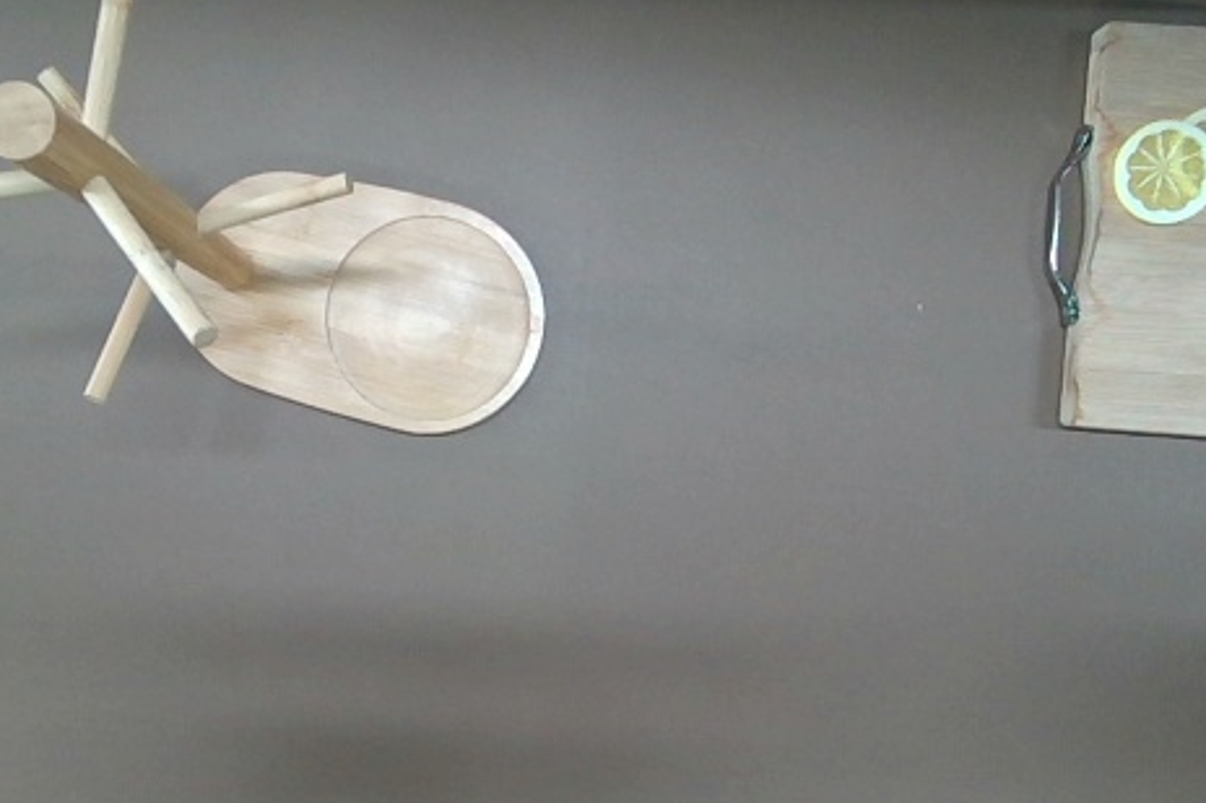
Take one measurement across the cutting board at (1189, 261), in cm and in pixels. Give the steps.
Physical span ≈ 23.5 cm
Edges: (1180, 433), (1202, 28)
Span in the image = √((1202 - 1180)² + (433 - 28)²) = 406 px
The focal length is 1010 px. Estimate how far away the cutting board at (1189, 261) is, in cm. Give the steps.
Depth = focal length · physical span / span in the image = 1010 · 23.5 / 406 = 58.5 cm
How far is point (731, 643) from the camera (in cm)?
60.9
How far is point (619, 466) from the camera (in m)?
0.603
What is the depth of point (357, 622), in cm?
60.5
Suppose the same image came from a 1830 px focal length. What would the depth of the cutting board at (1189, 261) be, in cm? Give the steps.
Depth = focal length · physical span / span in the image = 1830 · 23.5 / 406 = 105.9 cm
